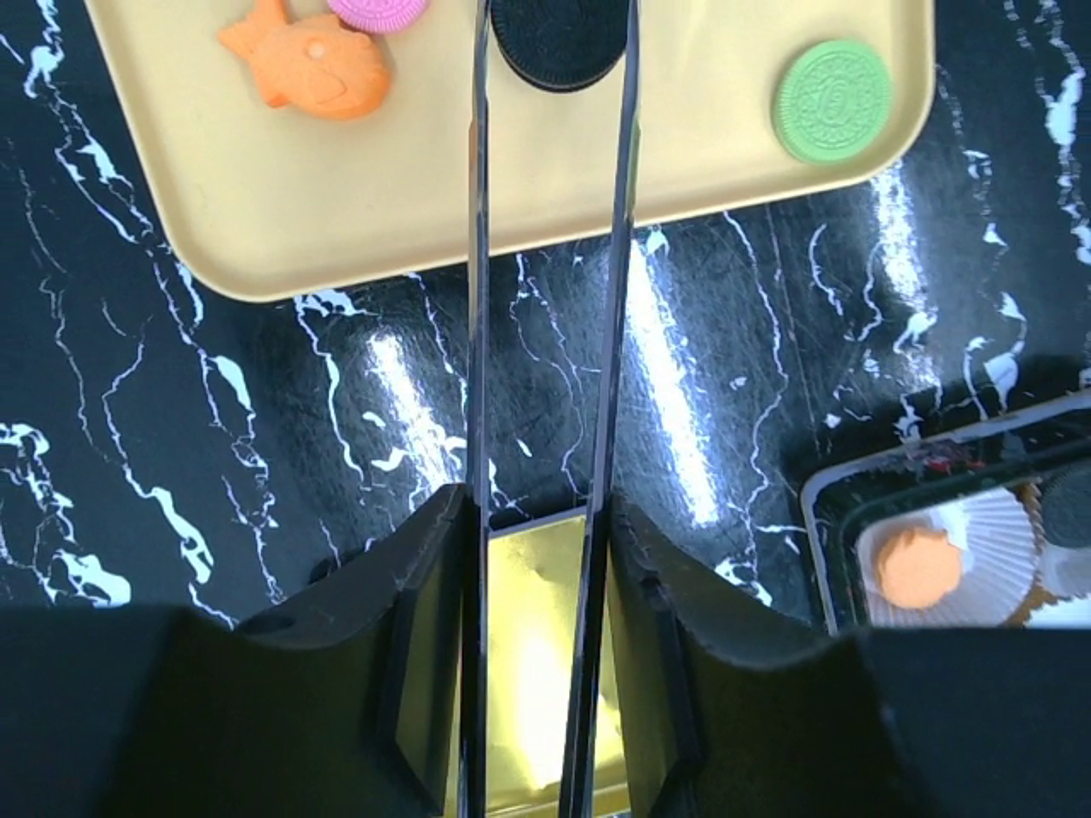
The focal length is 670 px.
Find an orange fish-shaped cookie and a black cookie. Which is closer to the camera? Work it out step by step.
Orange fish-shaped cookie: at (316, 69), depth ≈ 24.3 cm
Black cookie: at (559, 43), depth ≈ 18.1 cm
Comparison: 18.1 < 24.3
Answer: black cookie
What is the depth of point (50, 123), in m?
0.26
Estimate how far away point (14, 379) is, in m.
0.29
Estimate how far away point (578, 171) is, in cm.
27.1
